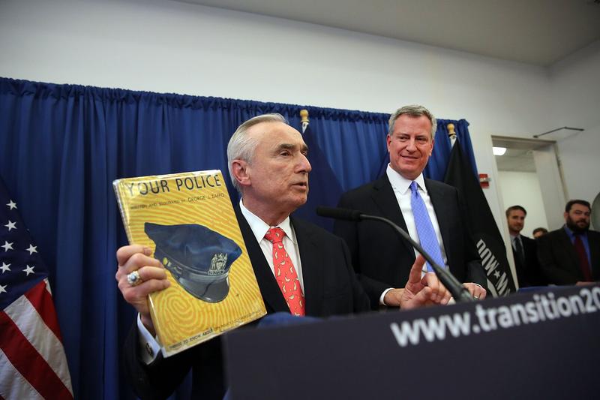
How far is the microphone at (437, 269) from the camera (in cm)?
80.3
